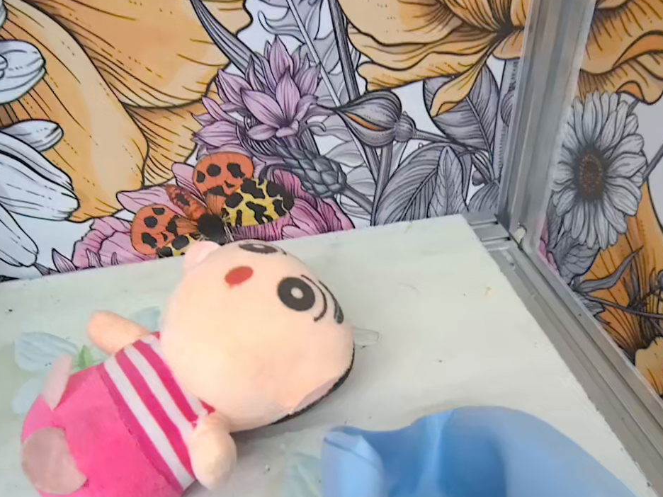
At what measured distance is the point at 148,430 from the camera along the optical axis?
8.94 inches

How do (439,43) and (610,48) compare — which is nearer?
(610,48)

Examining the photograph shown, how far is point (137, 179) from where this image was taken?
452 mm

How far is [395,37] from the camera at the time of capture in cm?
42.7

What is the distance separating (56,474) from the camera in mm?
210

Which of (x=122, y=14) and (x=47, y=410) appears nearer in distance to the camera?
(x=47, y=410)

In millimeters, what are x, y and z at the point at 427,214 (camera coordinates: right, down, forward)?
(105, -30, 515)

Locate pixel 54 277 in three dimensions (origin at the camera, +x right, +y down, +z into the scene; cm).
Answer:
(-23.9, 2.8, 44.4)

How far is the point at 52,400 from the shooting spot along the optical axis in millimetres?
237

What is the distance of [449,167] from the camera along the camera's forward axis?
0.492m

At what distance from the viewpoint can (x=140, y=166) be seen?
17.59 inches

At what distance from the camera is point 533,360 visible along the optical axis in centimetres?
31.6

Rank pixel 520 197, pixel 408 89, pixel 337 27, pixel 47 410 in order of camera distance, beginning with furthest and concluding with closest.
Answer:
pixel 520 197
pixel 408 89
pixel 337 27
pixel 47 410

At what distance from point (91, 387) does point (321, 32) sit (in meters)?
0.306

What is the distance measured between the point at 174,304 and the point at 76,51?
0.231 metres

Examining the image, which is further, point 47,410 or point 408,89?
point 408,89

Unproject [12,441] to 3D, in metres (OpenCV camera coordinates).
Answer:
(-0.199, 0.115, 0.303)

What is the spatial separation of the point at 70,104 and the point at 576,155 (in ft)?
1.387

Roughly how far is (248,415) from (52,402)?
0.303 feet

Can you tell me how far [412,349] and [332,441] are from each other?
0.685ft

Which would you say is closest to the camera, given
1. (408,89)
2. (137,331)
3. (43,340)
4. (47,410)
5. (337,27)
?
(47,410)

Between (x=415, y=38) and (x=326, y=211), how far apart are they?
0.537 feet

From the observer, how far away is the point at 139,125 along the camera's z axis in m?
0.431
